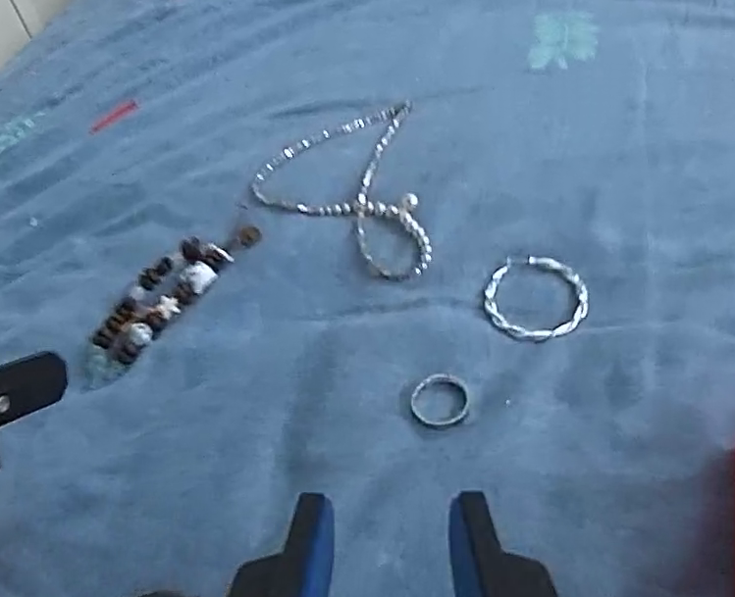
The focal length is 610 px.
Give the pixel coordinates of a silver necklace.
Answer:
[360,204]

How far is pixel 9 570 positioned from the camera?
0.21 meters

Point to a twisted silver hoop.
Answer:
[535, 335]

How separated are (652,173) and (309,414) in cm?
19.4

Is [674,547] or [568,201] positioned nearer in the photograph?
[674,547]

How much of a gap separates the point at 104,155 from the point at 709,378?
1.355ft

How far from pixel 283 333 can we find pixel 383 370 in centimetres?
5.0

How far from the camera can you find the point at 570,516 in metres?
0.17

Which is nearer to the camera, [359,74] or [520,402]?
[520,402]

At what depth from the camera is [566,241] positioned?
24.5cm

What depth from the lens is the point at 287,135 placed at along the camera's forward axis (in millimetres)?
354

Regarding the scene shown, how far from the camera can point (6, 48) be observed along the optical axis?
1192 mm

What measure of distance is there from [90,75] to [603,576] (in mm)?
642

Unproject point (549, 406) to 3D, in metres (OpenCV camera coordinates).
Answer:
(0.062, 0.036, 0.196)

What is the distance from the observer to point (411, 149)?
0.31 meters

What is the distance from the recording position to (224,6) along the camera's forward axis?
1.920ft

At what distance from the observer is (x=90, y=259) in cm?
32.8

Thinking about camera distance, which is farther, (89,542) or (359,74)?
(359,74)

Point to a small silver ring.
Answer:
(419, 401)

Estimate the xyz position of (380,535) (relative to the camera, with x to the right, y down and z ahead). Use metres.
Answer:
(0.004, 0.075, 0.182)
